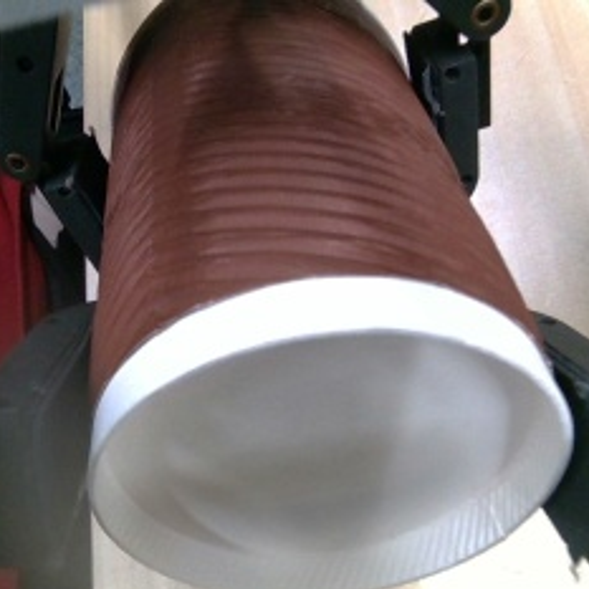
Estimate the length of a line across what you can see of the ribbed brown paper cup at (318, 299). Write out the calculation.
Real span ≈ 5.3 cm
Endpoints: (99, 299), (519, 299)
Apparent span = 519 - 99 = 420 px
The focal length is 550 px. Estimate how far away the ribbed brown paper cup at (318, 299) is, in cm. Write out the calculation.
Distance = focal length × real span / apparent span = 550 × 5.3 / 420 = 6.9 cm
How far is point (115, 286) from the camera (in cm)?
7.0
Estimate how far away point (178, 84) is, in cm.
8.4
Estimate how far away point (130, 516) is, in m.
0.072
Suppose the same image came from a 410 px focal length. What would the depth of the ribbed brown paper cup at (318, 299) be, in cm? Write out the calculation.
Distance = focal length × real span / apparent span = 410 × 5.3 / 420 = 5.2 cm
